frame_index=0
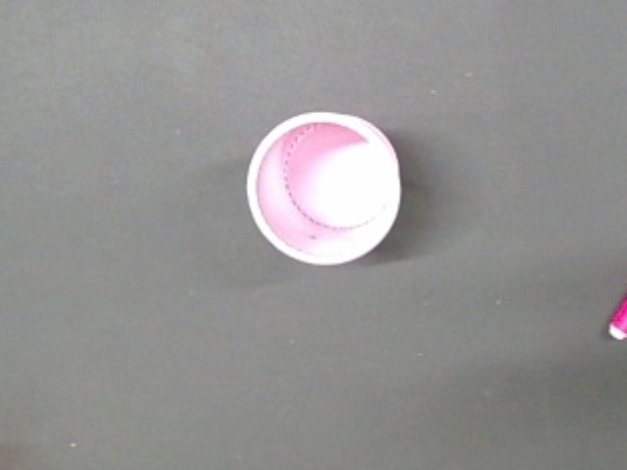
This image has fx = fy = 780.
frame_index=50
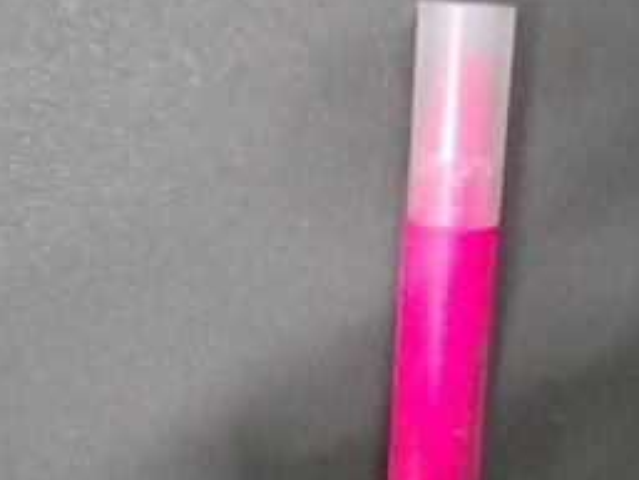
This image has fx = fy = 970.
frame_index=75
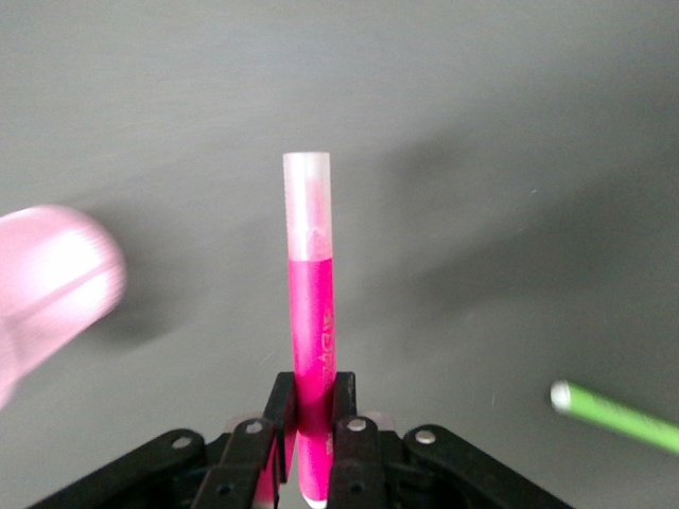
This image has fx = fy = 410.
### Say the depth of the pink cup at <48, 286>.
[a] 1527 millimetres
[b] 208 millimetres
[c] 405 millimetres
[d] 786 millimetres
[b] 208 millimetres

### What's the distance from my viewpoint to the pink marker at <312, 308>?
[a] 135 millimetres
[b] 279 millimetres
[a] 135 millimetres

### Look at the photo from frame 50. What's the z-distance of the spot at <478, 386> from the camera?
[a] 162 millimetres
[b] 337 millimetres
[a] 162 millimetres

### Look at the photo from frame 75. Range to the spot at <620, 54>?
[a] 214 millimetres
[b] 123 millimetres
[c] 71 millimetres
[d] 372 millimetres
[a] 214 millimetres

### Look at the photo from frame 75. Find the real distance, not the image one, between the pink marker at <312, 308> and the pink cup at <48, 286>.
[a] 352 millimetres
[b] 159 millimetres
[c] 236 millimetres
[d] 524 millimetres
[b] 159 millimetres

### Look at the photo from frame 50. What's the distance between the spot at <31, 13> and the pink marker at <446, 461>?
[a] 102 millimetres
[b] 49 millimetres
[a] 102 millimetres

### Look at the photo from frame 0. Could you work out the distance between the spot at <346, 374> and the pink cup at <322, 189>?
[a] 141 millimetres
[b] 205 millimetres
[a] 141 millimetres

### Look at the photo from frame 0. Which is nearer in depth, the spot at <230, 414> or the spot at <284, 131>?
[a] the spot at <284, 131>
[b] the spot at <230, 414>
[a] the spot at <284, 131>

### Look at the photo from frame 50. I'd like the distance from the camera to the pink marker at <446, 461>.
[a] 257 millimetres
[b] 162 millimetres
[b] 162 millimetres

